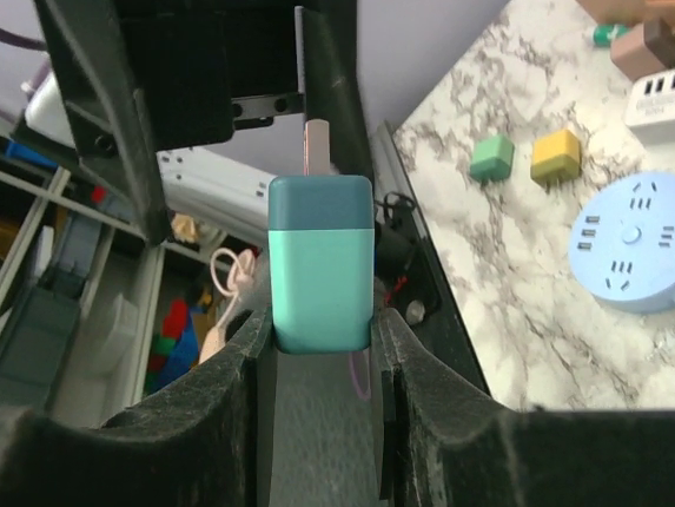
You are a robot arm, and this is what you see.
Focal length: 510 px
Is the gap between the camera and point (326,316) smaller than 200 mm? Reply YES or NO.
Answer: YES
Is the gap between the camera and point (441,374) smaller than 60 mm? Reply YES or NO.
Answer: NO
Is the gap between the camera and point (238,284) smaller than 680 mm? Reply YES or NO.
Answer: NO
